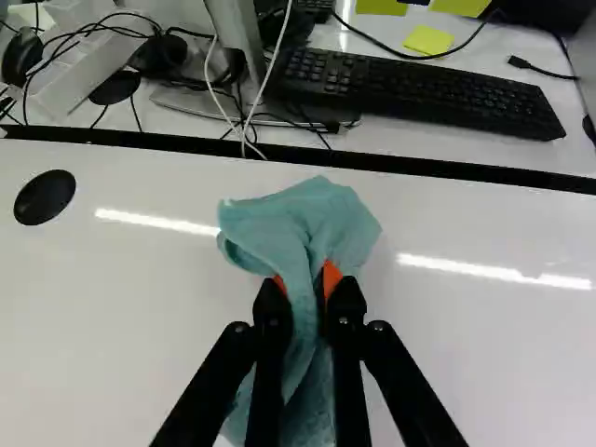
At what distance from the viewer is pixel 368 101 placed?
12.79 inches

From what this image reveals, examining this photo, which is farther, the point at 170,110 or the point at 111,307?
the point at 170,110

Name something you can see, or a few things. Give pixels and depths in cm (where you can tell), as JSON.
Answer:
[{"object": "black round cap", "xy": [46, 196]}, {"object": "keyboard", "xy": [419, 88], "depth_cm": 33.3}, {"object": "towel", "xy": [304, 219], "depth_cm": 16.4}]

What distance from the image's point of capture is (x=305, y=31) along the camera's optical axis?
0.395 meters

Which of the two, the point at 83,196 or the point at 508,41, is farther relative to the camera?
the point at 508,41

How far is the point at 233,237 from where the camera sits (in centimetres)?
15.4

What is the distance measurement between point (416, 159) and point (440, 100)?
9.7 cm

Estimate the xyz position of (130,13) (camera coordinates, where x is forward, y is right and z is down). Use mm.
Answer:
(369, -307, -381)

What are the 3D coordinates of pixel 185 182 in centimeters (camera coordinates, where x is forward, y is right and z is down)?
(30.9, -16.8, -6.9)

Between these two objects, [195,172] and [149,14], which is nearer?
[195,172]

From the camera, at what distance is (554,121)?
31.2 cm

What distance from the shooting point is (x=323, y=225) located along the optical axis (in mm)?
163

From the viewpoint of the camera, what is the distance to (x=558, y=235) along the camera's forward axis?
0.908ft

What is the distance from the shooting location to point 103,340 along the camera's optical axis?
0.762 feet

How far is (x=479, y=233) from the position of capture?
0.278m

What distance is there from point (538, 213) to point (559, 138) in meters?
0.156

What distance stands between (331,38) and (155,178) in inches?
16.23

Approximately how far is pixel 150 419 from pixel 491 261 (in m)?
0.401
